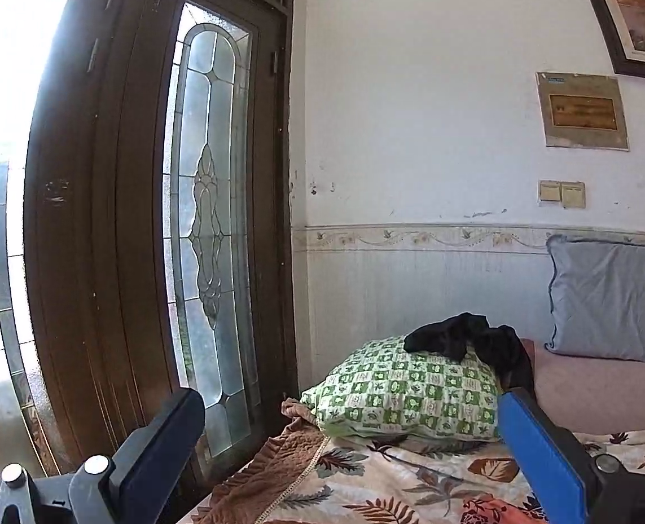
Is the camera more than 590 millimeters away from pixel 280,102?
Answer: Yes.
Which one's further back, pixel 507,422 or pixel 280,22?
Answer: Pixel 280,22.
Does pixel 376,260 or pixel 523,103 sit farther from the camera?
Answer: Pixel 376,260.
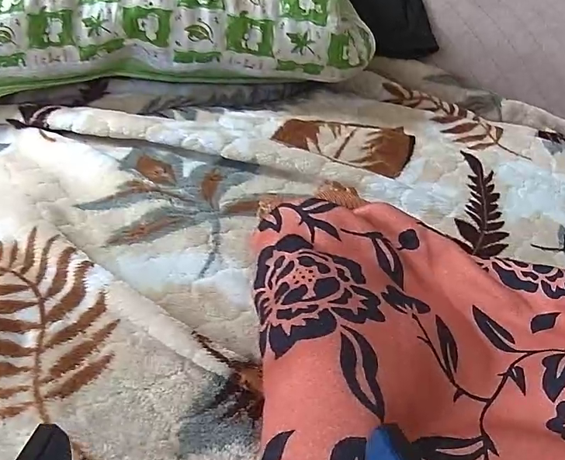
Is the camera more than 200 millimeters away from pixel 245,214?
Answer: Yes.
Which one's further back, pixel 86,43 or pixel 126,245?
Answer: Pixel 86,43.
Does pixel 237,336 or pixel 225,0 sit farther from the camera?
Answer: Pixel 225,0.
